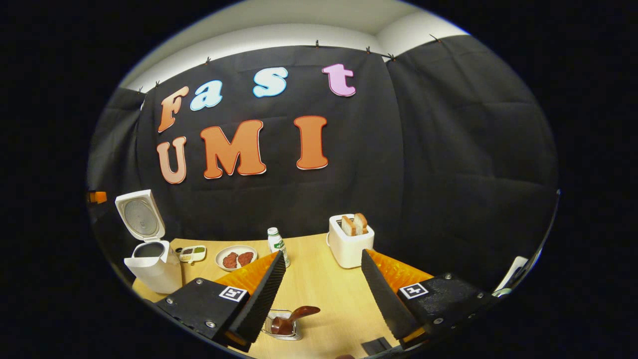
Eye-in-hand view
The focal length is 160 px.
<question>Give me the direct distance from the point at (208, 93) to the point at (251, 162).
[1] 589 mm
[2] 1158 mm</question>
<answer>[1] 589 mm</answer>
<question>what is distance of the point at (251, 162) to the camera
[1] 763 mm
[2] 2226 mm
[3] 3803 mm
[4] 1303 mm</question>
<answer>[1] 763 mm</answer>
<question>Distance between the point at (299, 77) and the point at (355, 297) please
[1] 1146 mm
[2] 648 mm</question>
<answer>[1] 1146 mm</answer>
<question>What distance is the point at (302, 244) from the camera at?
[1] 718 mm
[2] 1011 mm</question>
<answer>[1] 718 mm</answer>
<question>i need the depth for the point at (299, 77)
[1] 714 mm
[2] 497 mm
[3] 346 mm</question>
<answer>[1] 714 mm</answer>
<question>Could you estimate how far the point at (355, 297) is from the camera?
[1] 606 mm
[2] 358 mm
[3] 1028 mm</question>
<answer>[2] 358 mm</answer>
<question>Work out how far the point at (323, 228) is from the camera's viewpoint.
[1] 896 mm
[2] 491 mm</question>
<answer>[1] 896 mm</answer>
